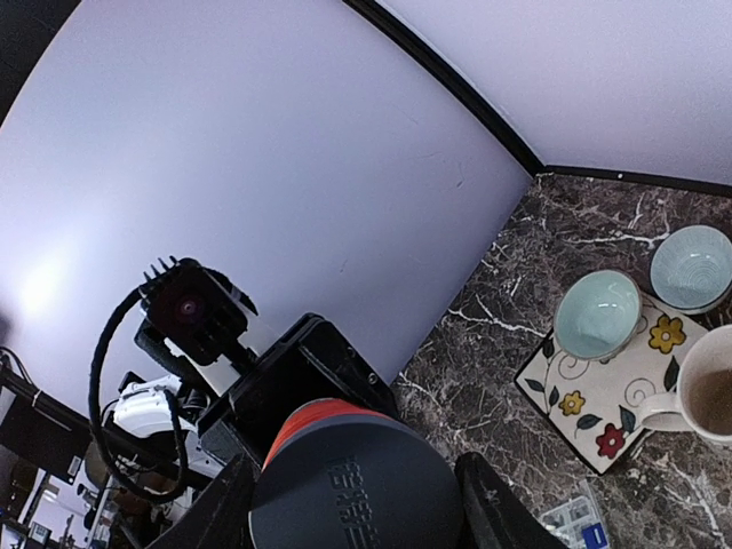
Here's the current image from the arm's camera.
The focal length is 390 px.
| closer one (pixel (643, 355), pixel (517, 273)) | pixel (643, 355) |
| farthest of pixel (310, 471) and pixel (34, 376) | pixel (34, 376) |
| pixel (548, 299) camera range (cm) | 56.3 |
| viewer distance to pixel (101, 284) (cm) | 62.4 |
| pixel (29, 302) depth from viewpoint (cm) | 58.4 |
